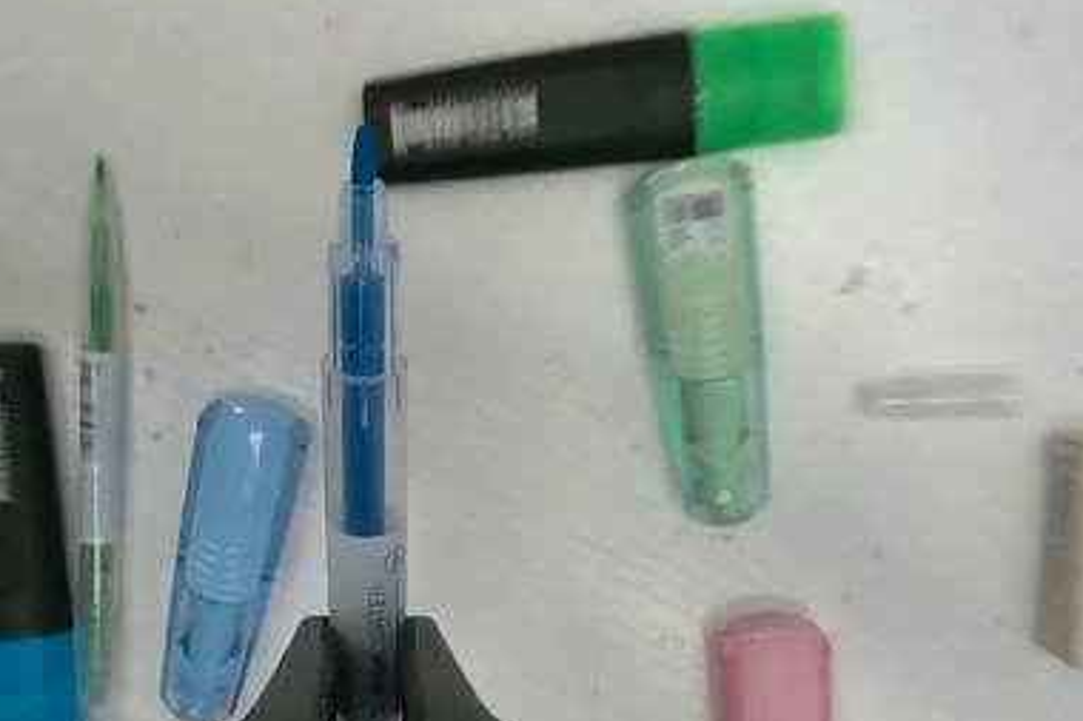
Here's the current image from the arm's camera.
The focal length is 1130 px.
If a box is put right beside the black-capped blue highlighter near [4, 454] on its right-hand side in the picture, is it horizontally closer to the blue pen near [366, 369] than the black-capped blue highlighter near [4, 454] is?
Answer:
Yes.
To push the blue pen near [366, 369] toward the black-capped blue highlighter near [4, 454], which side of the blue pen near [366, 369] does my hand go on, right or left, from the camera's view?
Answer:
Right.
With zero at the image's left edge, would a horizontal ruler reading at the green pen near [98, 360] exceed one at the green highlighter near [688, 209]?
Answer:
No.
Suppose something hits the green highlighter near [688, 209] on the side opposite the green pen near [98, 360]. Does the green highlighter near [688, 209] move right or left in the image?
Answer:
Left.
